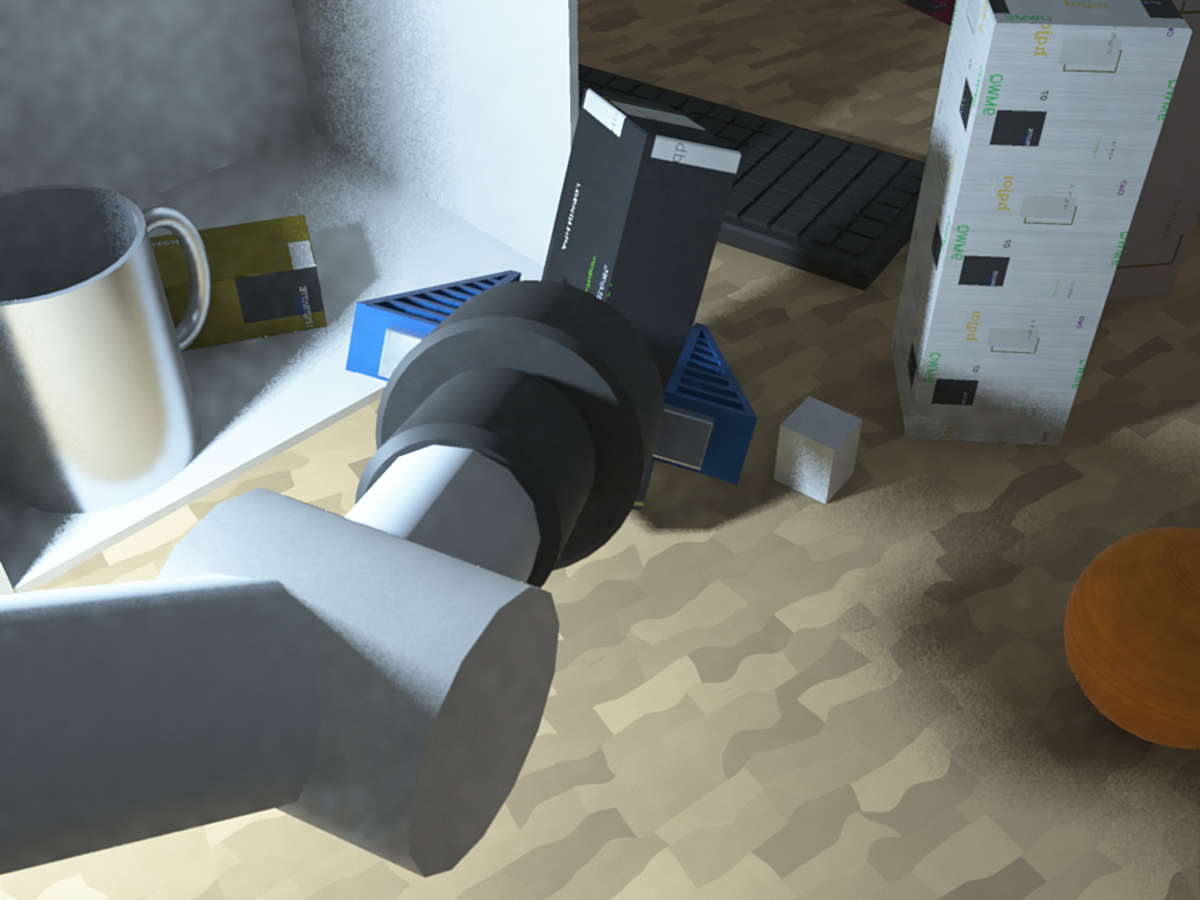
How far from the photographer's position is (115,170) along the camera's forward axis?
2.406 ft

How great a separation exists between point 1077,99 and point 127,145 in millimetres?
519

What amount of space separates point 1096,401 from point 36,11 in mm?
575

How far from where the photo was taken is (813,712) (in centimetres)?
48.4

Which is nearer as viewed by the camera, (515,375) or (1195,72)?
(515,375)

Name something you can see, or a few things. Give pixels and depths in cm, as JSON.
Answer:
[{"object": "block", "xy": [817, 449], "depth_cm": 55.3}, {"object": "box", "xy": [1027, 208], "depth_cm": 51.5}]

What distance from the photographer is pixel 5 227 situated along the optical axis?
55.1 cm

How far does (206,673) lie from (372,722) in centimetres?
2.9

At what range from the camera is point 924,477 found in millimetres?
582

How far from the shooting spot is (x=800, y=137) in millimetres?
788

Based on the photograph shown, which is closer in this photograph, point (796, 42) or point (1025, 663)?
point (1025, 663)

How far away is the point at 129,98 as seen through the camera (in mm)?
718

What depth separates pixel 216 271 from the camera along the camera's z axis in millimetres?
629

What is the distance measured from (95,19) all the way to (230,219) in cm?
12.6

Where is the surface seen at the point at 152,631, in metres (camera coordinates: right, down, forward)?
(-0.072, 0.029, 0.205)

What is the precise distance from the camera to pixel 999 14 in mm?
472

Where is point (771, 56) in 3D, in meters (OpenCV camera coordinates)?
(0.123, -0.283, 0.913)

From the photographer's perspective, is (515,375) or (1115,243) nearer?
(515,375)
